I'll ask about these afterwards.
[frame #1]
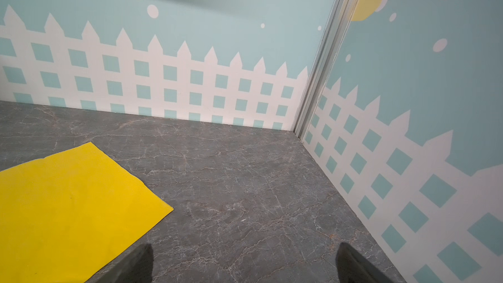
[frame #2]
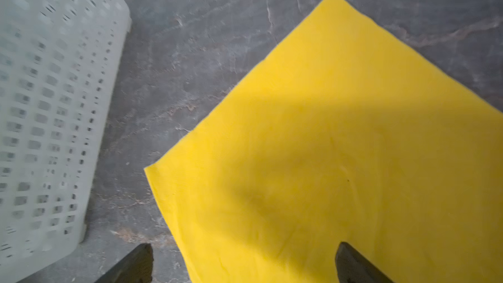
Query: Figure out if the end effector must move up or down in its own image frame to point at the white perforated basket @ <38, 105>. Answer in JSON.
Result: {"answer": "up"}
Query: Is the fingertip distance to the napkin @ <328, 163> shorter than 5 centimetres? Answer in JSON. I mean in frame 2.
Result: {"answer": false}
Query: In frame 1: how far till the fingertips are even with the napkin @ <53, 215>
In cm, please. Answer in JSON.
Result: {"answer_cm": 9.8}
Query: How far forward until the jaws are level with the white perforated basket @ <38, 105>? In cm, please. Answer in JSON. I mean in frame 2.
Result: {"answer_cm": 9.5}
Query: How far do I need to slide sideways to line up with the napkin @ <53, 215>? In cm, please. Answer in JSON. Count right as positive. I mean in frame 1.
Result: {"right_cm": -21.3}
